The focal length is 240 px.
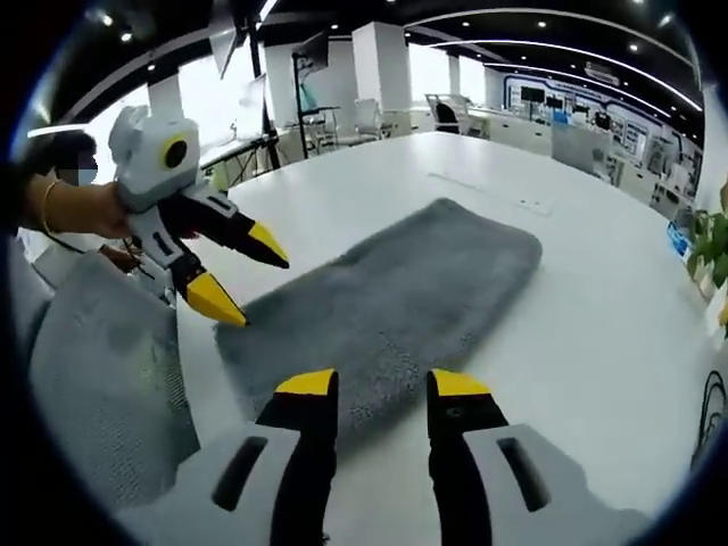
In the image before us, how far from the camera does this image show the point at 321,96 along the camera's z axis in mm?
3781

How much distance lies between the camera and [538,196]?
0.423 m

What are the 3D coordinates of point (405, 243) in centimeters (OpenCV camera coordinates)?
(3.7, -2.8, 30.2)

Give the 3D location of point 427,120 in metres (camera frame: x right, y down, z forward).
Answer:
(0.732, -2.098, 2.962)

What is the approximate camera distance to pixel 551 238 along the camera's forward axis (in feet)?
0.991

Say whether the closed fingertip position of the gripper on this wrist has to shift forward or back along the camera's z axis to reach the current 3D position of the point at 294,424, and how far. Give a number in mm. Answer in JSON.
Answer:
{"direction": "back", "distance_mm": 64}

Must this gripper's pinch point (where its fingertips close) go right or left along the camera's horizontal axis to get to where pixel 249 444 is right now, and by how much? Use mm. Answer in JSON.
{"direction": "left", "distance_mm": 49}

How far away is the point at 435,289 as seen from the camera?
244 mm

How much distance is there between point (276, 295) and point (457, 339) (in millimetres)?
191

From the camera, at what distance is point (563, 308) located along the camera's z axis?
0.203 m

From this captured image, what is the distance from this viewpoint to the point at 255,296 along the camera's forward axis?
261mm

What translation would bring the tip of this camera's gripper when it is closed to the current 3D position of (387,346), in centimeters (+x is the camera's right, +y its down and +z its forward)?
(-0.2, 1.4, 7.1)

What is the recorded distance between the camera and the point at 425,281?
0.831 ft

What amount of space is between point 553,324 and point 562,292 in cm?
5.6

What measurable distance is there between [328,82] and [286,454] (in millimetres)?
5258

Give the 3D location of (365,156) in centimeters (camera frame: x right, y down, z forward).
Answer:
(-3.3, -34.6, 70.8)

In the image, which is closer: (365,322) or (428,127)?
(365,322)

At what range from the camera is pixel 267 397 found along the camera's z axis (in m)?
0.163

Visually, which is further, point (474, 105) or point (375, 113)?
point (474, 105)

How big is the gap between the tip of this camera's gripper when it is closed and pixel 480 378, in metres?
0.090

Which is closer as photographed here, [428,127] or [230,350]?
[230,350]

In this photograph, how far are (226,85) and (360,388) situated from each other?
188.68 inches

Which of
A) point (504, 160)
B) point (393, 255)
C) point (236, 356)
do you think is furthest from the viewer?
point (504, 160)

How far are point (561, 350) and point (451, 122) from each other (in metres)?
2.680

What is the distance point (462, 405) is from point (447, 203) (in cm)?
30.8

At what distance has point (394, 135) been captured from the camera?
3767mm

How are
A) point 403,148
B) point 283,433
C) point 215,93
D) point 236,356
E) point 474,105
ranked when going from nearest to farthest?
point 283,433, point 236,356, point 403,148, point 215,93, point 474,105
